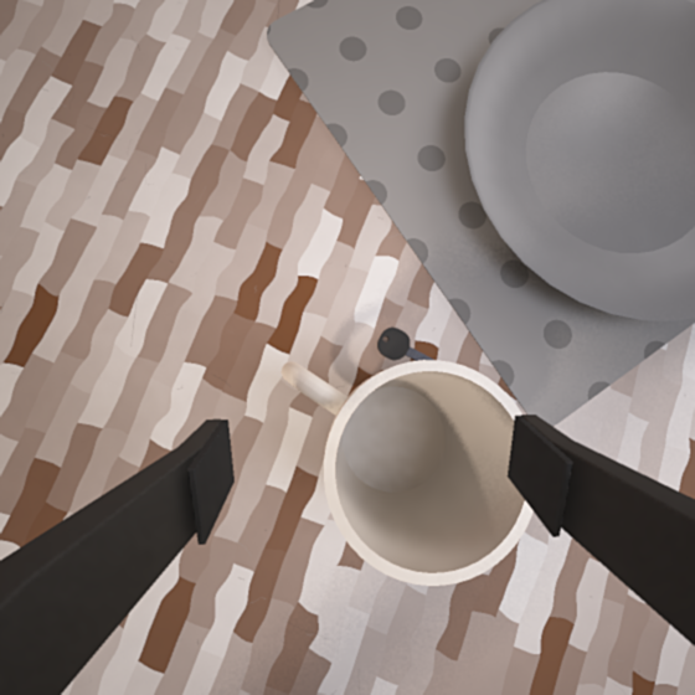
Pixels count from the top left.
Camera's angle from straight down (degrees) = 7
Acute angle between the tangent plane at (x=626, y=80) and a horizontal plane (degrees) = 1
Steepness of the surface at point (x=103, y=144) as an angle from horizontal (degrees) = 0
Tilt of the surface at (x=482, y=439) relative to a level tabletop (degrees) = 86
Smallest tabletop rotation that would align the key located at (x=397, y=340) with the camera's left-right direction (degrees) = 29
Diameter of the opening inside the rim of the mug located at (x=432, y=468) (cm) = 7.8
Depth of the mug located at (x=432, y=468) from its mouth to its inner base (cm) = 8.6
